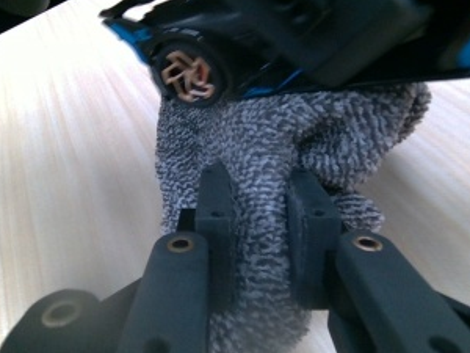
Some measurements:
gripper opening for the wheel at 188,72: 0.02 m
